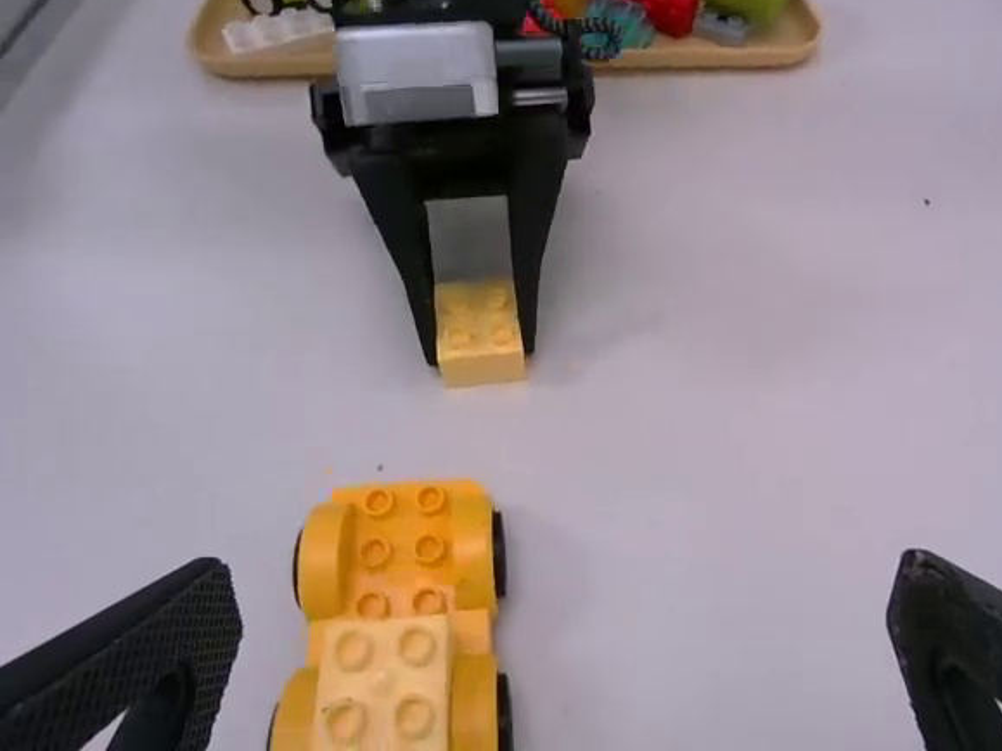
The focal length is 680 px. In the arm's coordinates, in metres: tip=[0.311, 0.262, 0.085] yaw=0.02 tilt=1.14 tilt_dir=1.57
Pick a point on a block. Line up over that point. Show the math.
Block: pixel (478, 319)
Going straight down, the gripper lands at: (545, 744)
Offset right in the image ≈ -0.026 m
Offset up in the image ≈ 0.138 m
Image right, in the arm's axes = (cos(yaw), sin(yaw)) = (cos(0.02), sin(0.02)) = (1.000, 0.020)
Image up, in the arm's axes = (-sin(yaw), cos(yaw)) = (-0.020, 1.000)
Move = offset right × image right + offset up × image up = -0.026 × (1.000, 0.020) + 0.138 × (-0.020, 1.000) = (-0.029, 0.137) m
Target = tip + move = (0.311, 0.262) + (-0.029, 0.137) = (0.282, 0.399) m
Length of the move = √((-0.029)² + 0.137²) = 0.140 m
Lined up before moving (within 0.02 m)? 0.140 ≥ 0.02, so no
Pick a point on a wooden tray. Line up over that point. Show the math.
Wooden tray: pixel (790, 40)
Going straight down, the gripper lands at: (545, 744)
Offset right in the image ≈ 0.150 m
Offset up in the image ≈ 0.376 m
Image right, in the arm's axes = (cos(yaw), sin(yaw)) = (cos(0.02), sin(0.02)) = (1.000, 0.020)
Image up, in the arm's axes = (-sin(yaw), cos(yaw)) = (-0.020, 1.000)
Move = offset right × image right + offset up × image up = 0.150 × (1.000, 0.020) + 0.376 × (-0.020, 1.000) = (0.142, 0.379) m
Target = tip + move = (0.311, 0.262) + (0.142, 0.379) = (0.453, 0.641) m
Length of the move = √(0.142² + 0.379²) = 0.405 m
Lined up before moving (within 0.02 m)? 0.405 ≥ 0.02, so no
